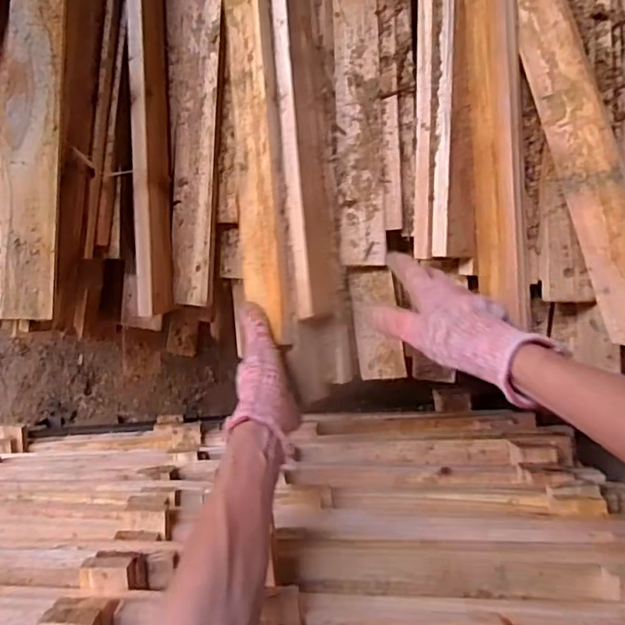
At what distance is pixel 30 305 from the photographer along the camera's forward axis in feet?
1.618

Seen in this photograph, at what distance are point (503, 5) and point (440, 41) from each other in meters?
0.069

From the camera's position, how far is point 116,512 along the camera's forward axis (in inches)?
26.96

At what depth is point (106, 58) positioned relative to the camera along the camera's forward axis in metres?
0.543

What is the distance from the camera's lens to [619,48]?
0.589 meters

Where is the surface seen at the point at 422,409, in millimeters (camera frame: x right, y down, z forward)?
(182, 159, 994)

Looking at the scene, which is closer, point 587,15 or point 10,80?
point 10,80

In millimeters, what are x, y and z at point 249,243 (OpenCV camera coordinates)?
(-75, -82, 583)

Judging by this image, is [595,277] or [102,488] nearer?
[595,277]

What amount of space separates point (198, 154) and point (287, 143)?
0.398 ft

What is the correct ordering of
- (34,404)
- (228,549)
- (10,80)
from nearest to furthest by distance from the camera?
1. (228,549)
2. (10,80)
3. (34,404)

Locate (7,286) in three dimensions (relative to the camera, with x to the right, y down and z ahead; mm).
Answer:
(-305, -27, 486)

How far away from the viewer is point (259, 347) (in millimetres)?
540

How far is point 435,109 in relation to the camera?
0.598m

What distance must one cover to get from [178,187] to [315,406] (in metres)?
0.537

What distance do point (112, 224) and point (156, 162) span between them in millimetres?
91

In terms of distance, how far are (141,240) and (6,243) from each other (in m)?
0.149

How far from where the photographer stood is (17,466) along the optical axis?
2.863 feet

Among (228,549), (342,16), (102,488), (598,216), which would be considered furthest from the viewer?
(102,488)

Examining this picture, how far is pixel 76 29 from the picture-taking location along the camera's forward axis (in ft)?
1.647

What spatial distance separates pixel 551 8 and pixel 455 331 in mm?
371

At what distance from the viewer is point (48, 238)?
0.492m
